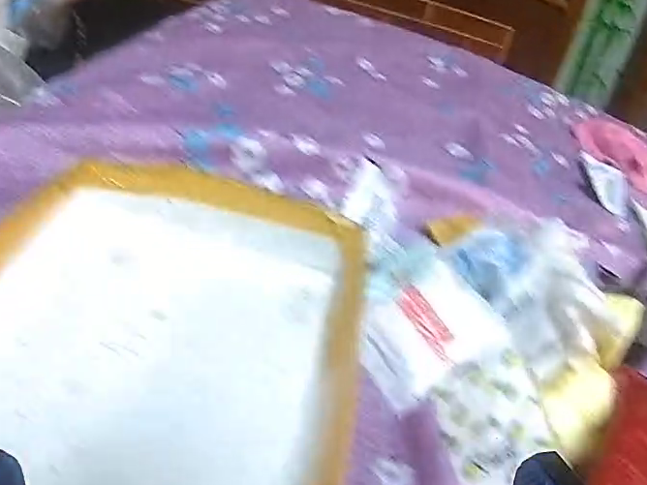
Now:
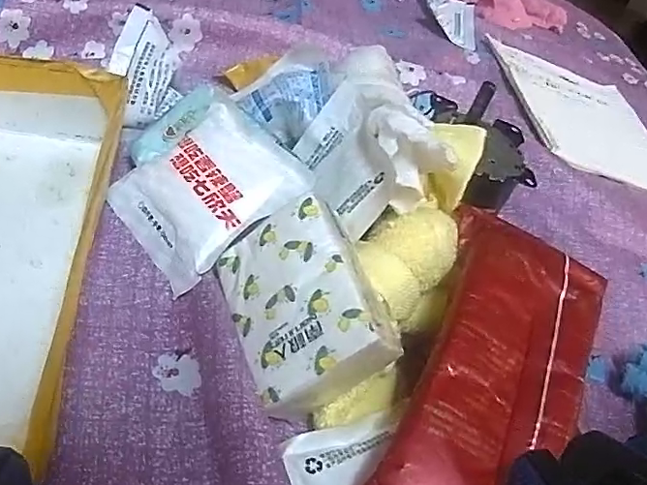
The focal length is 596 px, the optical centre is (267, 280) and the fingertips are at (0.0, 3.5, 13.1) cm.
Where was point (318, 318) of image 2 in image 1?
[514, 443]
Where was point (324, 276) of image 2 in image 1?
[521, 411]
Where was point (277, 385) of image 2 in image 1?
out of view
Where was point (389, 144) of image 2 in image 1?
[571, 311]
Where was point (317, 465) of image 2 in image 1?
out of view
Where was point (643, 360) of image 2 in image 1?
out of view
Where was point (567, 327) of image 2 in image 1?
out of view
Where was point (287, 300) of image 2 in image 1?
[490, 427]
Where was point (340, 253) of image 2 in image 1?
[533, 395]
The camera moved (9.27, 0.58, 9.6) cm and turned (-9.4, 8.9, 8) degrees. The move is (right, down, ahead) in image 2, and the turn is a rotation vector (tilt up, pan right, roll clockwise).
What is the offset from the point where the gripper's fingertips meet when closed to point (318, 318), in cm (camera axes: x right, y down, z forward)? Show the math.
In image 1: (514, 443)
Lens distortion: too large to triangulate
Depth by eye ≈ 21.4 cm
Right of the camera = (x - centre x) * depth / focal length = (318 - 267) * 21.4 / 596 = 1.8 cm
Down from the camera = (y - centre y) * depth / focal length = (318 - 280) * 21.4 / 596 = 1.4 cm
Offset = (right, down, depth) - fingertips = (1.8, 1.4, 21.4) - (0.0, 3.5, 13.1) = (1.8, -2.1, 8.3) cm
Would the fingertips close on that exact spot? no
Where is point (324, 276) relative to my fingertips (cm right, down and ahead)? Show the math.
In image 1: (521, 411)
Lens distortion: too large to triangulate
Depth by eye ≈ 22.0 cm
Right of the camera = (x - centre x) * depth / focal length = (324 - 267) * 22.0 / 596 = 2.1 cm
Down from the camera = (y - centre y) * depth / focal length = (276 - 280) * 22.0 / 596 = -0.1 cm
Offset = (right, down, depth) - fingertips = (2.1, -0.1, 22.0) - (0.0, 3.5, 13.1) = (2.1, -3.6, 8.9) cm
Would the fingertips close on that exact spot? no
